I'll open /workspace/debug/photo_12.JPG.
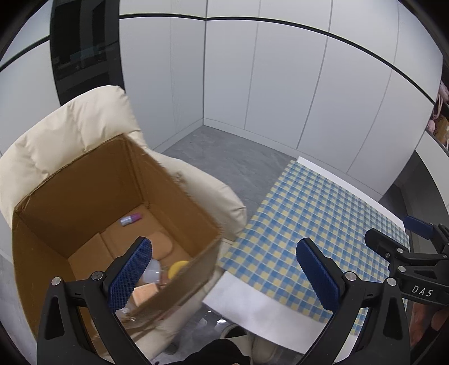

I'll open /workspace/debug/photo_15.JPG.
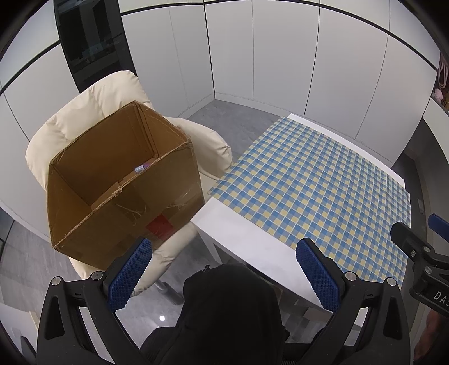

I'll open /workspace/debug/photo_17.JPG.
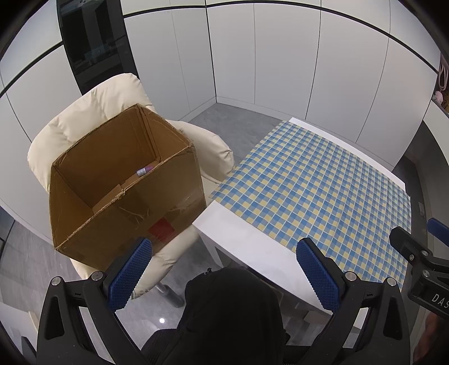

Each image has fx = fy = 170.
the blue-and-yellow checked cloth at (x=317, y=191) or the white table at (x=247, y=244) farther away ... the blue-and-yellow checked cloth
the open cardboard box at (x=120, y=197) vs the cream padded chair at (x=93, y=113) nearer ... the open cardboard box
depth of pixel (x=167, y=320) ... 61 cm
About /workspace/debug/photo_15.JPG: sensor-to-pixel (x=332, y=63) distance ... 74 cm
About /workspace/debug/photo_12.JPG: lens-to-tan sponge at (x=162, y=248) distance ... 34 cm
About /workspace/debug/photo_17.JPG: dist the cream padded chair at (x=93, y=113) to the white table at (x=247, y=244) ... 64 cm
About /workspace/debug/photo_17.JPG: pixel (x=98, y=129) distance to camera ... 34 cm
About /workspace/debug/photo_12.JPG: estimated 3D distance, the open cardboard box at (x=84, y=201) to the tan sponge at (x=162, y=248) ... 20 cm
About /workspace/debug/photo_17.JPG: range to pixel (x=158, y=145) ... 48 cm
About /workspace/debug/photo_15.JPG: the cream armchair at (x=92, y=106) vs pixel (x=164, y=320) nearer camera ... the cream armchair at (x=92, y=106)
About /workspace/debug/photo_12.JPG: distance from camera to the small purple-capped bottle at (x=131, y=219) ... 38 cm
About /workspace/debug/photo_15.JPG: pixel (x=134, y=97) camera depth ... 48 cm
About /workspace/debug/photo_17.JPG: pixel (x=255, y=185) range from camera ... 42 cm
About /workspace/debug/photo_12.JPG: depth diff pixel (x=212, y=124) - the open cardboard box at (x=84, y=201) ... 126 cm
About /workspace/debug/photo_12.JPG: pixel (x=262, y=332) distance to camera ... 22 cm
